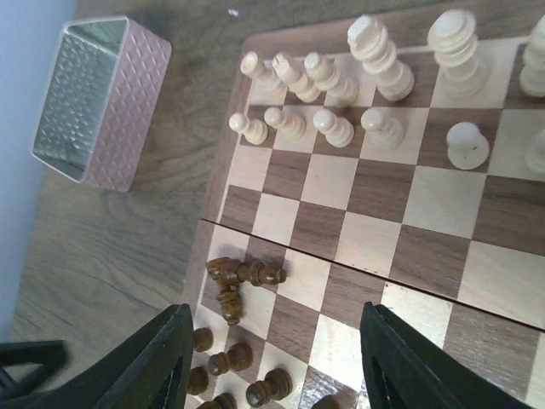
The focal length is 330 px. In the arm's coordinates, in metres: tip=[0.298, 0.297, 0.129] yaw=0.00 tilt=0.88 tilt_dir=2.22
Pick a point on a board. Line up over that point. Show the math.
Board: at (396, 229)
Going straight down, the gripper lands at: (381, 305)
Error right in the picture: about 0.011 m
Error up in the picture: about 0.037 m
Picture right, in the arm's axes = (cos(yaw), sin(yaw)) = (cos(0.00), sin(0.00)) = (1.000, 0.000)
Picture up, in the arm's axes = (-sin(yaw), cos(yaw)) = (0.000, 1.000)
Move = error right * picture right + error up * picture up = 0.011 * (1.000, 0.000) + 0.037 * (0.000, 1.000) = (0.011, 0.037) m
Target = tip + move = (0.298, 0.297) + (0.011, 0.037) = (0.309, 0.334) m
Length of the move = sqrt(0.011^2 + 0.037^2) = 0.039 m
Already lined up (within 0.02 m)? 0.039 >= 0.02, so no
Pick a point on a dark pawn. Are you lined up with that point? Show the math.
Dark pawn: at (237, 360)
Going straight down, the gripper lands at: (381, 305)
Error right in the picture: about -0.086 m
Error up in the picture: about -0.035 m
Picture right, in the arm's axes = (cos(yaw), sin(yaw)) = (cos(0.00), sin(0.00)) = (1.000, 0.000)
Picture up, in the arm's axes = (-sin(yaw), cos(yaw)) = (0.000, 1.000)
Move = error right * picture right + error up * picture up = -0.086 * (1.000, 0.000) + (-0.035) * (0.000, 1.000) = (-0.086, -0.035) m
Target = tip + move = (0.298, 0.297) + (-0.086, -0.035) = (0.212, 0.262) m
Length of the move = sqrt((-0.086)^2 + (-0.035)^2) = 0.093 m
Lined up (within 0.02 m)? 0.093 >= 0.02, so no
